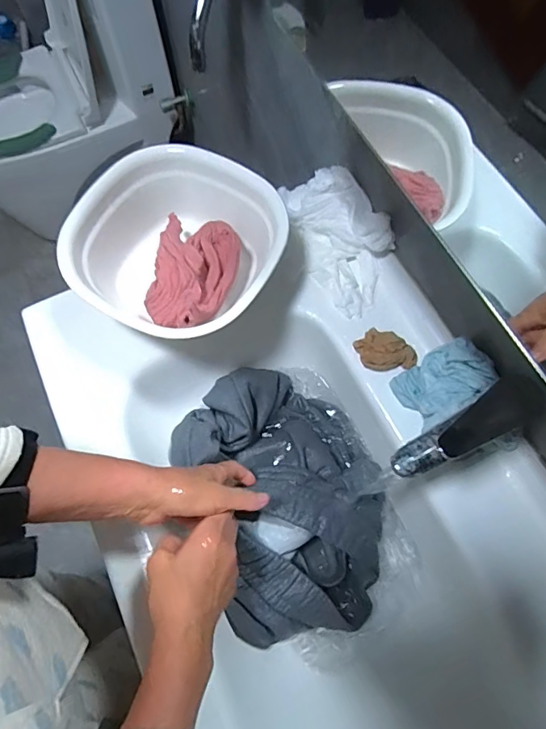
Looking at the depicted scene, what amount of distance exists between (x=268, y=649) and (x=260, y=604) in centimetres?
6.6

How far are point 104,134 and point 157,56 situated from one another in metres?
0.239

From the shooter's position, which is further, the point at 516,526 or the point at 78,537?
the point at 78,537

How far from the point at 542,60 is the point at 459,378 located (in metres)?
1.404

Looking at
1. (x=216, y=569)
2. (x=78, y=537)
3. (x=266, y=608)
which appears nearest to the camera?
(x=216, y=569)

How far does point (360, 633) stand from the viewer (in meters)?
0.573

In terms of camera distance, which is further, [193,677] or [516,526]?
[516,526]

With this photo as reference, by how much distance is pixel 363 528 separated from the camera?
0.542 meters

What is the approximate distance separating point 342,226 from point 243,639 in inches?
20.00

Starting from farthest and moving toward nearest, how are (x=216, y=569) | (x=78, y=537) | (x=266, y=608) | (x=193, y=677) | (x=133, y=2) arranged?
(x=78, y=537)
(x=133, y=2)
(x=266, y=608)
(x=216, y=569)
(x=193, y=677)

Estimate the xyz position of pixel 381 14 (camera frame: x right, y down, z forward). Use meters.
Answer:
(0.408, -1.314, 1.739)

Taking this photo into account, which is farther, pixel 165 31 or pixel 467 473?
pixel 165 31

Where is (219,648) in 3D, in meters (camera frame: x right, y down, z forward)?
(-0.058, 0.308, 0.504)

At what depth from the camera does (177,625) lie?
0.371m

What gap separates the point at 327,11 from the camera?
171.1 centimetres

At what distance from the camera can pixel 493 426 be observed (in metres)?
0.389

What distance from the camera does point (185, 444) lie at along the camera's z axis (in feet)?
1.824

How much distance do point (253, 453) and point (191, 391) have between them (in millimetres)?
116

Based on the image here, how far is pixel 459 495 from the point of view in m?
0.524

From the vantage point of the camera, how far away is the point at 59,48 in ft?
4.330

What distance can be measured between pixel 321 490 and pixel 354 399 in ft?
0.659

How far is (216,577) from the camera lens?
1.329 feet

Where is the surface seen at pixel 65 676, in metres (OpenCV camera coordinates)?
(-0.188, 0.282, 0.419)
